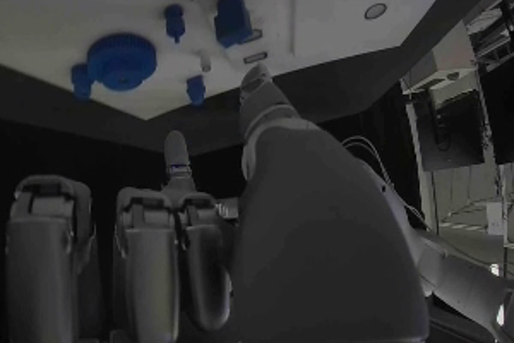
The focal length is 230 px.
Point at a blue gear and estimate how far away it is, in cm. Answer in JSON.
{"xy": [117, 60], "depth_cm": 16.7}
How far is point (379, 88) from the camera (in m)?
0.419
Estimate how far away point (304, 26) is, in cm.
18.7
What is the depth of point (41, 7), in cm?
10.5
